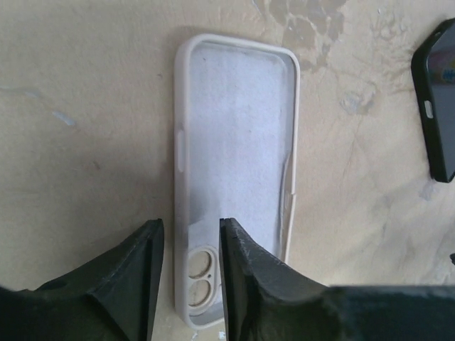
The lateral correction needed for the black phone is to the right.
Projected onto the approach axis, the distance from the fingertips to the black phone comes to 0.158 m.
